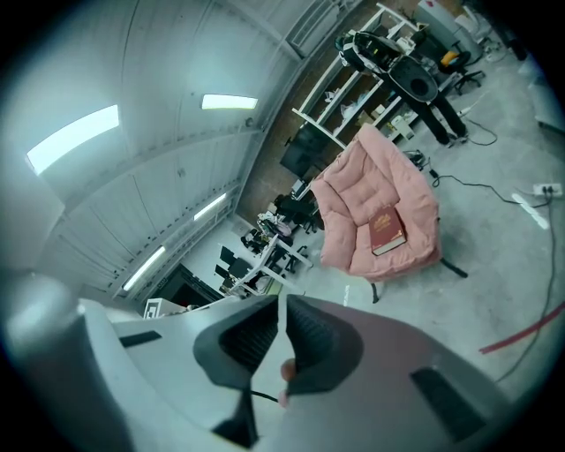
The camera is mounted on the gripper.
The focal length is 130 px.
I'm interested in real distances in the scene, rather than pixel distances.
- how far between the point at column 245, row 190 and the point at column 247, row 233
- 1.68 meters
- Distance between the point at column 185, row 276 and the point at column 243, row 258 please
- 3.68 meters
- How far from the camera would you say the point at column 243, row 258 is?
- 1.69 meters
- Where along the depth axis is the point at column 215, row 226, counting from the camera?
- 4.86 meters
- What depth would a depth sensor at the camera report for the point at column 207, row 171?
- 2.77 meters
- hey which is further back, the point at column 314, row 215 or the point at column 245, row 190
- the point at column 245, row 190
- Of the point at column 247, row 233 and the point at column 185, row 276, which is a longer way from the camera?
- the point at column 247, row 233
